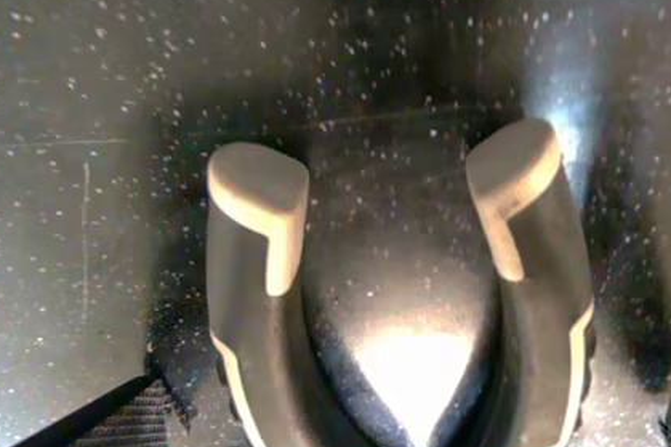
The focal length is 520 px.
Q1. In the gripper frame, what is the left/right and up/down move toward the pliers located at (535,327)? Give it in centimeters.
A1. 1.9 right and 2.9 up

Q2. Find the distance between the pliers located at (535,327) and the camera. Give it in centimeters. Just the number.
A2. 7.2

